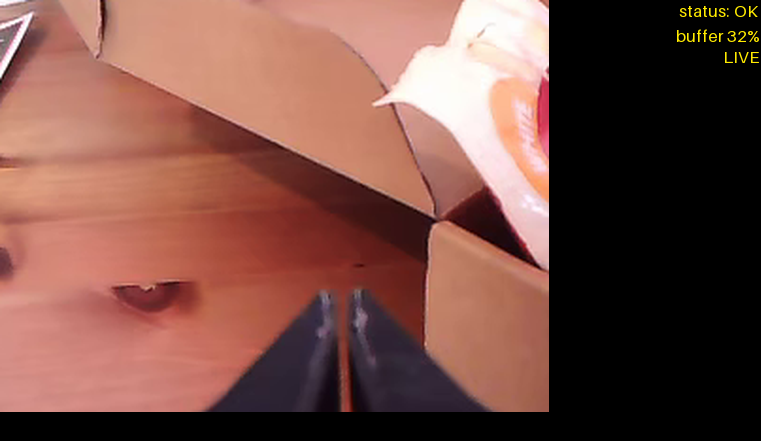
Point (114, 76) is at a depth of 475 millimetres.
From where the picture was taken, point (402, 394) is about 99 millimetres away.
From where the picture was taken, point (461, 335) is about 271 millimetres away.
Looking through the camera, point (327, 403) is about 114 millimetres away.
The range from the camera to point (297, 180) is 386 millimetres.
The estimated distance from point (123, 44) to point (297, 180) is 97 millimetres.
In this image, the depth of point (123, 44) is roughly 354 millimetres.
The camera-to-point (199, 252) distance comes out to 349 millimetres.
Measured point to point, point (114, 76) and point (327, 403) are 386 millimetres apart.
